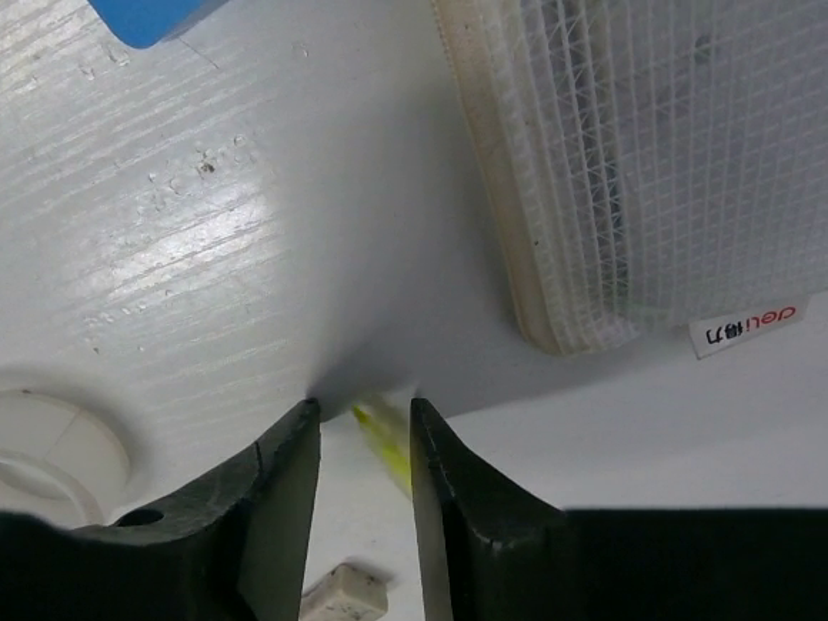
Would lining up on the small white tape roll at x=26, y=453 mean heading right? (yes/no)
No.
